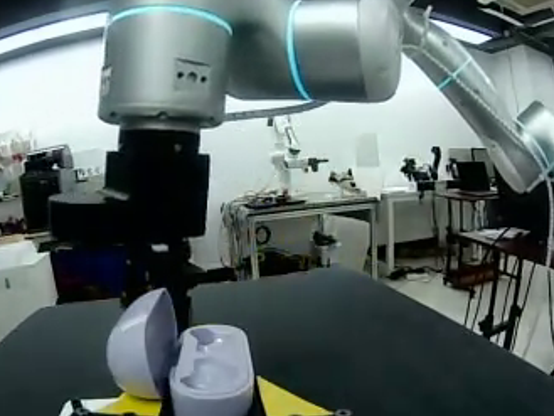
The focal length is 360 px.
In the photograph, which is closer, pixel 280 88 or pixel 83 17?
pixel 280 88

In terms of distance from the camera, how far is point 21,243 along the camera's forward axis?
181.8 cm

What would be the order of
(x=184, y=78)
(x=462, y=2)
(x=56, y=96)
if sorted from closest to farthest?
(x=184, y=78), (x=56, y=96), (x=462, y=2)

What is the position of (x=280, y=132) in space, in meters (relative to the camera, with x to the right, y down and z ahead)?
(0.039, -0.641, 2.972)

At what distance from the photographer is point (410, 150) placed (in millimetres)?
3526

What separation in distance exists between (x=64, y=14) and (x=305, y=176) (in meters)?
2.456

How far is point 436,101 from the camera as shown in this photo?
3617 mm

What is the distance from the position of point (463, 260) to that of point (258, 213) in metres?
2.047

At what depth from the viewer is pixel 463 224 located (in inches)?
127.29

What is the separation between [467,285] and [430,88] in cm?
218.3

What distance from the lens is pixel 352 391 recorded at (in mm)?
324

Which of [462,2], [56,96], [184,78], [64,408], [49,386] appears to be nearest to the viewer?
[184,78]

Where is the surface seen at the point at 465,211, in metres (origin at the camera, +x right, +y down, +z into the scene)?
(1.913, -0.014, 3.234)

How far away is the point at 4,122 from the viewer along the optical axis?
2570 mm

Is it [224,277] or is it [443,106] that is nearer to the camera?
[224,277]

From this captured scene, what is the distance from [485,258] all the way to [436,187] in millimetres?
819

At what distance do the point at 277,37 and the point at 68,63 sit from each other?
3360 millimetres

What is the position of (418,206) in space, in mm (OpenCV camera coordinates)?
(1500, -47, 3557)

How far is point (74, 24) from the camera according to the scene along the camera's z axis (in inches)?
92.17

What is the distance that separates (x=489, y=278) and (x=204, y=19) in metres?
3.336

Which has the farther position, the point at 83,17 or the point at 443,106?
the point at 443,106

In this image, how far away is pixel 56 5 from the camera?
89.85 inches

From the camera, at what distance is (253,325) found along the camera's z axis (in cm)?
50.6
